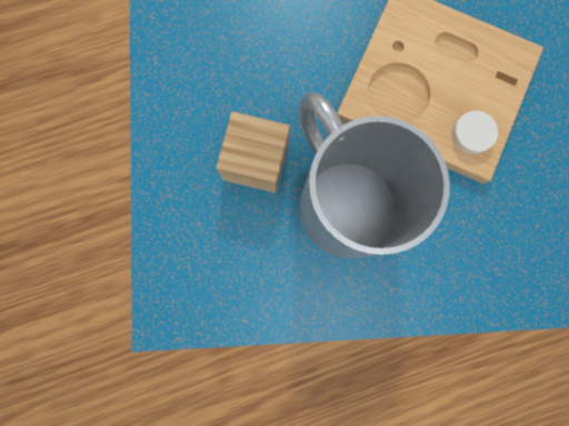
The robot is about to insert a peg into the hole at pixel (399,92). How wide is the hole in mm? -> 46 millimetres
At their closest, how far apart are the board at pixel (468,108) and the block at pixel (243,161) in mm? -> 39 millimetres
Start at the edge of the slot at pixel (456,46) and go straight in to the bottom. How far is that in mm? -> 4 millimetres
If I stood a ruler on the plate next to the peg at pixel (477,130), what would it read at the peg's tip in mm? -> 8 millimetres
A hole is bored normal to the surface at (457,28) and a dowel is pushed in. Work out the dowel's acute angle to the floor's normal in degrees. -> 1°
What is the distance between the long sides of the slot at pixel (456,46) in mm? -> 16 millimetres
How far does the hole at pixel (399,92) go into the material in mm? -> 5 millimetres
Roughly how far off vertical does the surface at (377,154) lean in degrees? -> 0°
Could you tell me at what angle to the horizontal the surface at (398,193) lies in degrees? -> 90°
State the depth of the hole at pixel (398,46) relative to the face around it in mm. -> 5 millimetres
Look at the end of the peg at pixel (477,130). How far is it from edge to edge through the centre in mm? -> 30 millimetres
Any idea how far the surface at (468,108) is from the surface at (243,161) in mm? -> 171 millimetres
